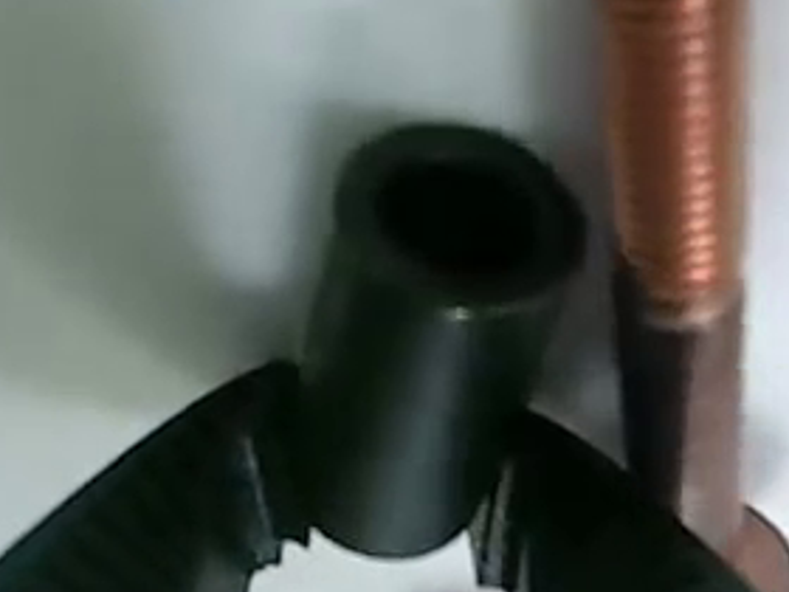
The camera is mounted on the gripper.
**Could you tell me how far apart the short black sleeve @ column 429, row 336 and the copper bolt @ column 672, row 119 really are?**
roughly 2.5 centimetres

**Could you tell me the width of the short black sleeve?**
roughly 1.9 centimetres

